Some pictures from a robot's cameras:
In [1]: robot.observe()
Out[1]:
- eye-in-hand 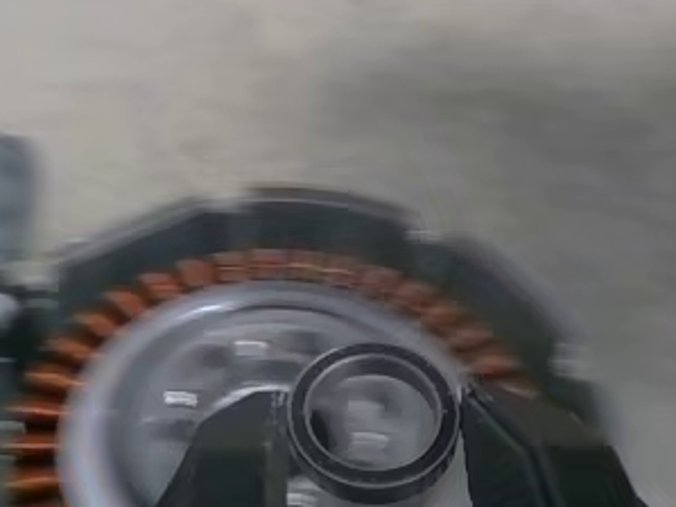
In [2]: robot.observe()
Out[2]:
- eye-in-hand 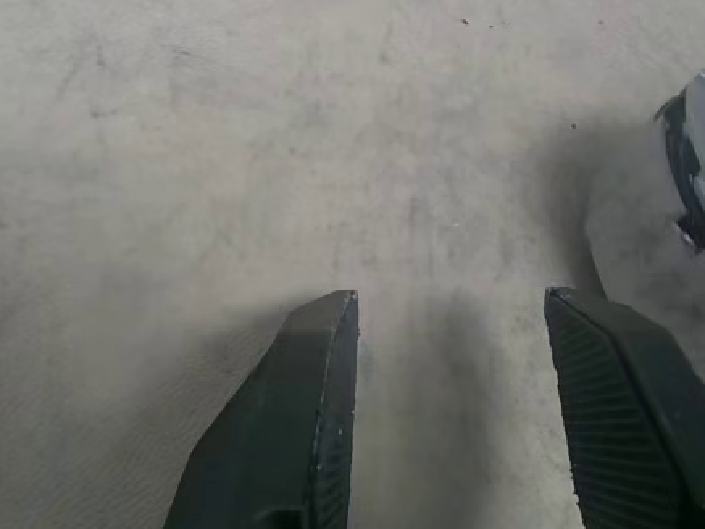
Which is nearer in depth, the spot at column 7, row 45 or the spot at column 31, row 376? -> spot at column 31, row 376
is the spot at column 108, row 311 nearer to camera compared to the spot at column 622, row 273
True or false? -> true
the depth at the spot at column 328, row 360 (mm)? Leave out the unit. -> 83
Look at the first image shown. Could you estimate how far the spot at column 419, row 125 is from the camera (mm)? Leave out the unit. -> 203
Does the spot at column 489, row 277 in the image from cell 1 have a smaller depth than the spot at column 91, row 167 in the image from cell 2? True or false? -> false
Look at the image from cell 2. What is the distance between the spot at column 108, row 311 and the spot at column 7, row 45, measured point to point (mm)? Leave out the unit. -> 54
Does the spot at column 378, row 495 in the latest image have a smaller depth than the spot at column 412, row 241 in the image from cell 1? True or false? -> true
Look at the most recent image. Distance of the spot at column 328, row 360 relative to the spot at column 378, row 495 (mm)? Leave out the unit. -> 20
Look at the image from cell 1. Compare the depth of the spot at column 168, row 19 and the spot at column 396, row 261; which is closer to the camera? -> spot at column 396, row 261
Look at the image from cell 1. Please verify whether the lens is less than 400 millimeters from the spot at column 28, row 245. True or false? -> true
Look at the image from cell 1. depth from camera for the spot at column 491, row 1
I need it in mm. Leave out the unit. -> 243
